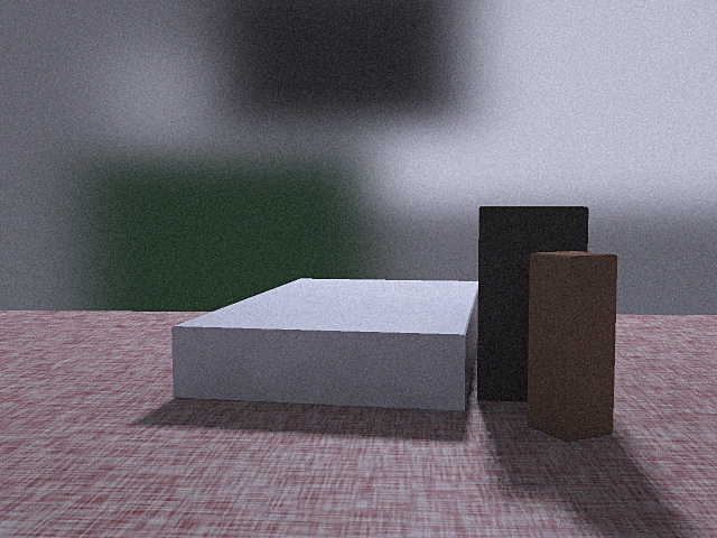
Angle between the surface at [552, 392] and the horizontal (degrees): 90 degrees
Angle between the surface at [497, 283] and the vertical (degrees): 0 degrees
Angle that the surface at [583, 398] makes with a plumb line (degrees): 0 degrees
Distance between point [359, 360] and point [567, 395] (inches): 3.8 inches
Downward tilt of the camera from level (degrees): 5 degrees
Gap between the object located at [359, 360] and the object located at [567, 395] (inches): 1.2 inches
